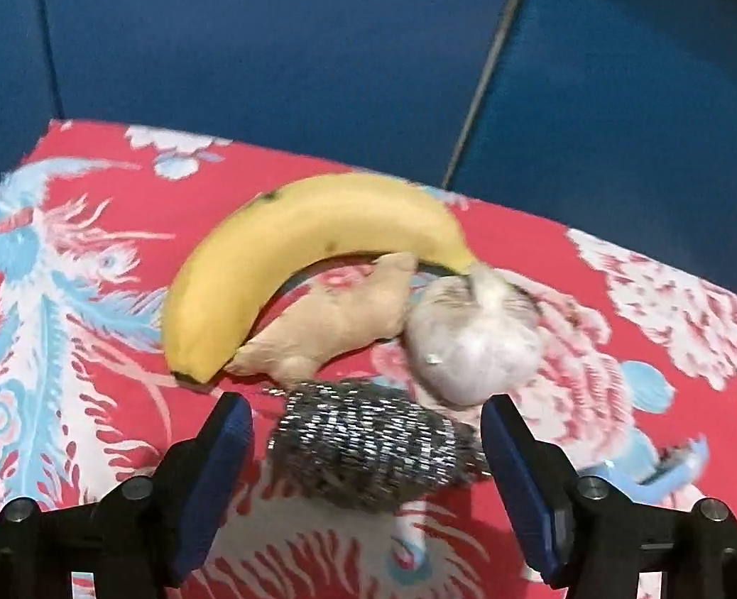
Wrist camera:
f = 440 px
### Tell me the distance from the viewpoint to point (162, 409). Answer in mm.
Around 147 millimeters.

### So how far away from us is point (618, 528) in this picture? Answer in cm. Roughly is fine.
It's about 6 centimeters away.

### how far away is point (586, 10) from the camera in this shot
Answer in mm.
Depth: 259 millimeters.

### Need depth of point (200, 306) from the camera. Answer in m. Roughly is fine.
The depth is 0.14 meters.

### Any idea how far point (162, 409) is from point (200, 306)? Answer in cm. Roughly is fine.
They're about 4 centimeters apart.

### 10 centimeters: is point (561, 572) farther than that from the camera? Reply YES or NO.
NO

